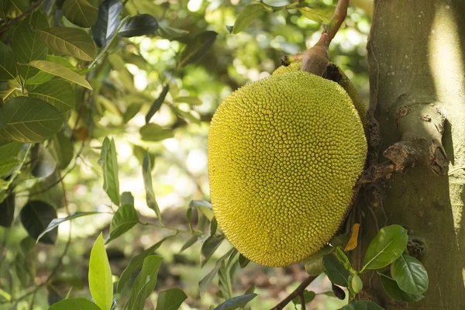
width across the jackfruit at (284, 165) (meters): 0.27
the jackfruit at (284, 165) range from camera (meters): 1.28
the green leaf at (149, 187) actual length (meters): 0.14
